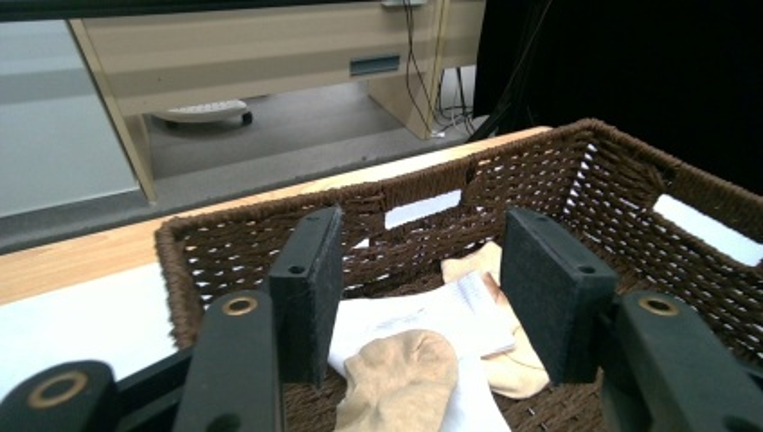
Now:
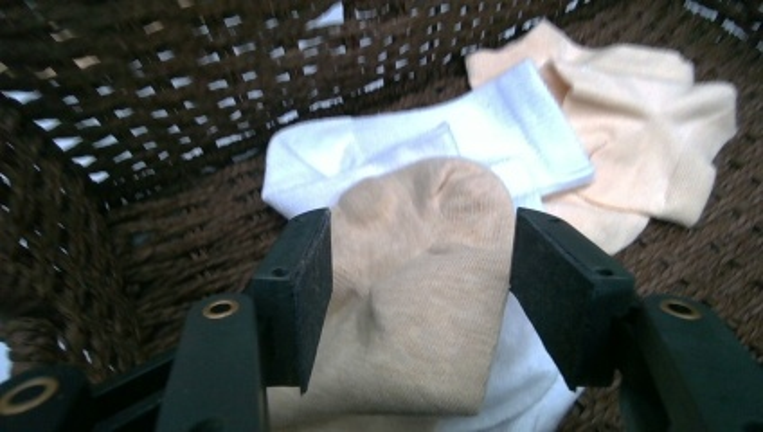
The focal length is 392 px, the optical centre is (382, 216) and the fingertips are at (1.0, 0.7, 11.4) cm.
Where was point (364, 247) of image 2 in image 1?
[374, 379]
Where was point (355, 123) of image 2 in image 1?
[370, 301]
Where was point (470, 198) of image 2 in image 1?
[434, 354]
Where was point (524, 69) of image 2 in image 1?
[474, 275]
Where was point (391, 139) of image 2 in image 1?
[391, 315]
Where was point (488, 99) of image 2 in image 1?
[453, 291]
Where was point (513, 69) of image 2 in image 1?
[469, 273]
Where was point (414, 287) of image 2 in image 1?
[400, 399]
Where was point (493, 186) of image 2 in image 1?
[446, 348]
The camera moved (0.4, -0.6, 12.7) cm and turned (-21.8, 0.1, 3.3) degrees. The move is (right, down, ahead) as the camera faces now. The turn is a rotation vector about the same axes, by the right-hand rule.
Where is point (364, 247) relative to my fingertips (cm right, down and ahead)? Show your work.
Match in image 1: (374, 379)
Lens distortion: small, but the shift is too small to rely on once the turn is undone
Depth ≈ 13.7 cm
Right of the camera = (x − centre x) × depth ÷ focal length = (364 − 382) × 13.7 ÷ 392 = -0.6 cm
Down from the camera = (y − centre y) × depth ÷ focal length = (247 − 216) × 13.7 ÷ 392 = 1.1 cm
From the fingertips = (right, down, depth) − fingertips = (-0.6, 1.1, 13.7) − (1.0, 0.7, 11.4) = (-1.6, 0.4, 2.3) cm
If I closed now, would that point be between the fingertips? no
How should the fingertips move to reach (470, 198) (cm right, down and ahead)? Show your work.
Match in image 1: (434, 354)
Lens distortion: small
Corrected for the turn = (434, 354) rotated by (21.8, -0.1, -3.3) degrees = (434, 197)
Shift in x = 434 − 470 = -36 px
Pixels from centre = 434 − 382 = 52 px
Depth = (focal length × move right − pixels from centre × move ahead) ÷ shift = (392 × 0.4 − 52 × 12.7) ÷ (-36) = (156.8 − 660.4) ÷ (-36) = -503.6 ÷ (-36) = 14.0 cm
Right of the camera = (x − centre x) × depth ÷ focal length = (470 − 382) × 14.0 ÷ 392 = 3.1 cm
Down from the camera = (y − centre y) × depth ÷ focal length = (198 − 216) × 14.0 ÷ 392 = -0.6 cm
From the fingertips = (right, down, depth) − fingertips = (3.1, -0.6, 14.0) − (1.0, 0.7, 11.4) = (2.1, -1.3, 2.6) cm
If I closed now, would that point be between the fingertips? no
